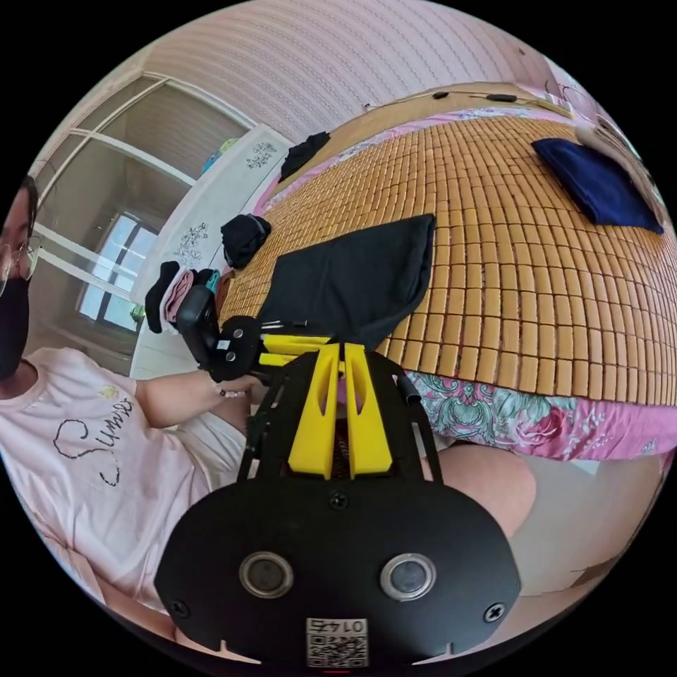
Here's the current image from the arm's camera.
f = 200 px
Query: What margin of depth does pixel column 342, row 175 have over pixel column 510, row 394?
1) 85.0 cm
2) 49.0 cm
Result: 2) 49.0 cm
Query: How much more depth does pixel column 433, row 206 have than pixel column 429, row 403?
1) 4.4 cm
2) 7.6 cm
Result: 2) 7.6 cm
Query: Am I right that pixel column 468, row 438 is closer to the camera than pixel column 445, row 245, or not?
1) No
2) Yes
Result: 2) Yes
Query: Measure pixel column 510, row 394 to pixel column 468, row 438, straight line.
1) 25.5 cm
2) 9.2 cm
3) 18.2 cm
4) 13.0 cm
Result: 2) 9.2 cm
